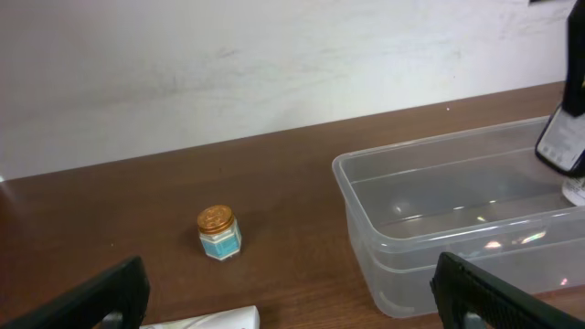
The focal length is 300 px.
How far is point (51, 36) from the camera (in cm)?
49.6
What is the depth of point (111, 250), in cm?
37.4
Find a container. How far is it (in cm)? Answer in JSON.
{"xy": [455, 193], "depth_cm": 33.8}
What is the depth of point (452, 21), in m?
0.562
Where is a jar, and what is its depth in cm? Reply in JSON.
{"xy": [220, 236], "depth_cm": 31.5}
